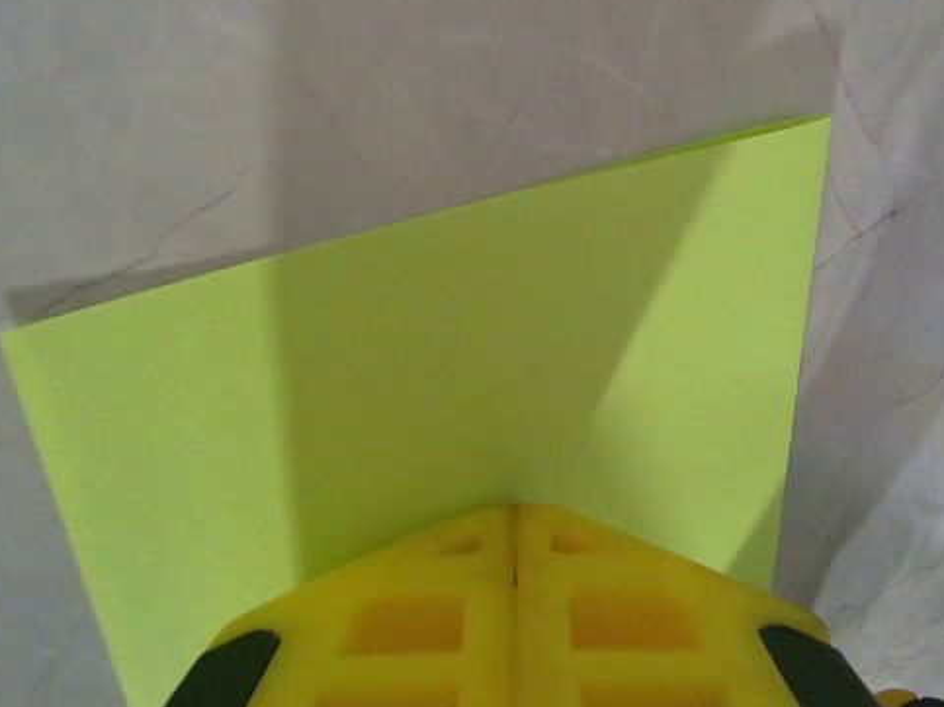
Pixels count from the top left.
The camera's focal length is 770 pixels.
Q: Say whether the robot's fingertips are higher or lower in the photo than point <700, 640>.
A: higher
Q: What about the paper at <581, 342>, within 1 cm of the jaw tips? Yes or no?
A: no
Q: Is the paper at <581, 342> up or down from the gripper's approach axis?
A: up
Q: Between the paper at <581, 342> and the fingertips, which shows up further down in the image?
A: the fingertips
